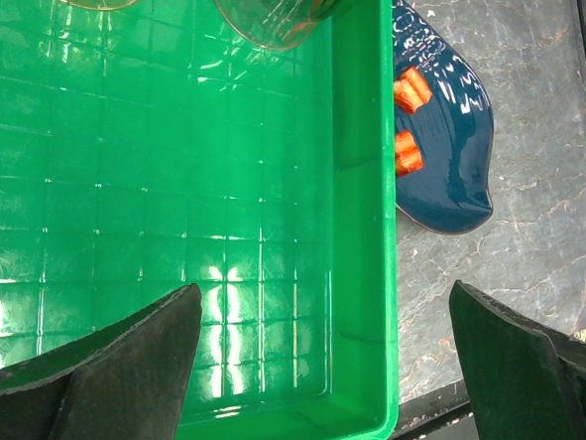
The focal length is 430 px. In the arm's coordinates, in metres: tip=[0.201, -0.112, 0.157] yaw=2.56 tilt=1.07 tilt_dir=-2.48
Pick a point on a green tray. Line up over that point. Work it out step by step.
Green tray: at (142, 158)
Where the gripper would land: (208, 290)
Error right in the picture ≈ -0.045 m
Error up in the picture ≈ 0.081 m
Picture right, in the arm's axes = (cos(yaw), sin(yaw)) = (cos(2.56), sin(2.56)) = (-0.836, 0.549)
Picture up, in the arm's axes = (-sin(yaw), cos(yaw)) = (-0.549, -0.836)
Move = error right × picture right + error up × picture up = -0.045 × (-0.836, 0.549) + 0.081 × (-0.549, -0.836) = (-0.007, -0.092) m
Target = tip + move = (0.201, -0.112) + (-0.007, -0.092) = (0.194, -0.204) m
Length of the move = √((-0.007)² + (-0.092)²) = 0.092 m
Lined up to begin with (within 0.02 m)? 0.092 ≥ 0.02, so no
